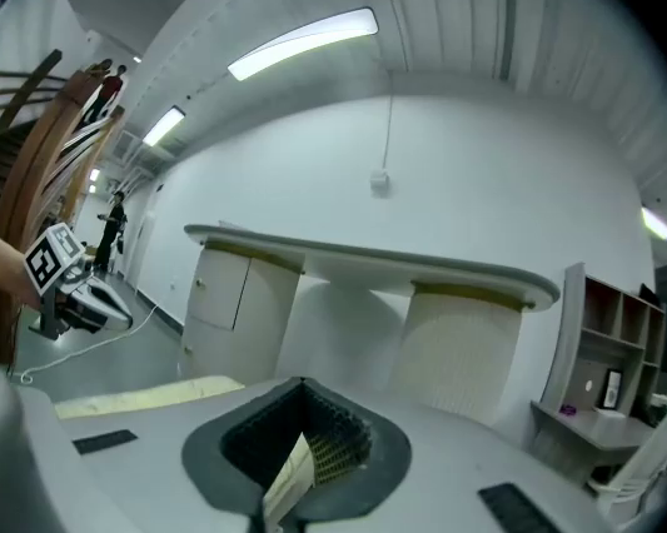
i need the depth for point <167, 195>
2028 millimetres
Of point <320, 157> and point <167, 173>, which sits deeper in the scene?
point <167, 173>
Check whether the distance from the camera to point <398, 304> is below 440 millimetres.
no
